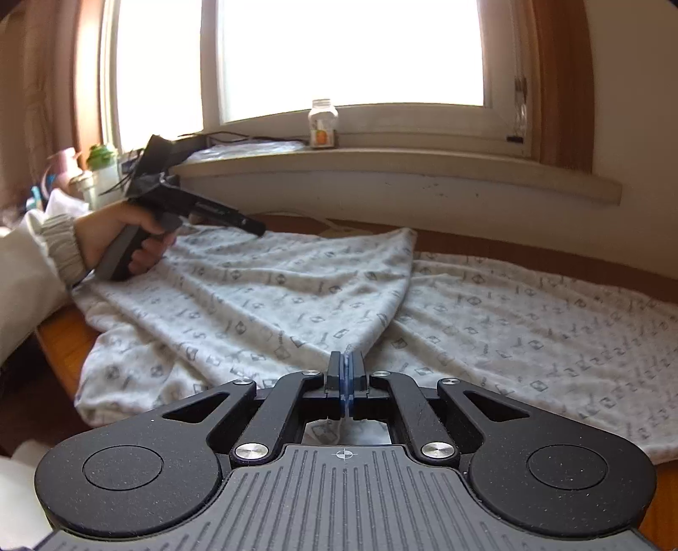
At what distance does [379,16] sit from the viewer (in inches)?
17.01

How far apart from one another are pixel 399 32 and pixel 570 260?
0.482 m

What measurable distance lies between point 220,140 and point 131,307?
526 mm

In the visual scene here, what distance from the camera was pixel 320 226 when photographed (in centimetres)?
45.7

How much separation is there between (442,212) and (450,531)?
43.2 centimetres

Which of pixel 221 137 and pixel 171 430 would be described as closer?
pixel 171 430

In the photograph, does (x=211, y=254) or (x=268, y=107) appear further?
(x=268, y=107)

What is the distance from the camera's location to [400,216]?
1.486 ft

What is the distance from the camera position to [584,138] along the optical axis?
28.9 cm

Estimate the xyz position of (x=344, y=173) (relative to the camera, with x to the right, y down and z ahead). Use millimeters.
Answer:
(-1, -173, 458)

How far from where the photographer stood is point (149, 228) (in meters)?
0.297

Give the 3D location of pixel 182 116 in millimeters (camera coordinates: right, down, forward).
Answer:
(-487, -516, 761)

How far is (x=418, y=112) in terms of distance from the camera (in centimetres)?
46.2

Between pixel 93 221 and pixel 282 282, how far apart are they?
0.802ft

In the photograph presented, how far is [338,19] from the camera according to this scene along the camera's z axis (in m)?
0.459

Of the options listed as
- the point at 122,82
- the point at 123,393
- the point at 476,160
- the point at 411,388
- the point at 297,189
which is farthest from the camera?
the point at 122,82

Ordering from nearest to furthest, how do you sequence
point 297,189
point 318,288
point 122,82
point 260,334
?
point 260,334, point 318,288, point 297,189, point 122,82

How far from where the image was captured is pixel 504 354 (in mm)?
190

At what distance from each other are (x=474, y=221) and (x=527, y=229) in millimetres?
78

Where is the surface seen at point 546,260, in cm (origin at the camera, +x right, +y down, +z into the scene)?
(25.4, -3.5, 34.2)

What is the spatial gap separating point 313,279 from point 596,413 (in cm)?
24.7

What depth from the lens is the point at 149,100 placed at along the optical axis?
0.795 m
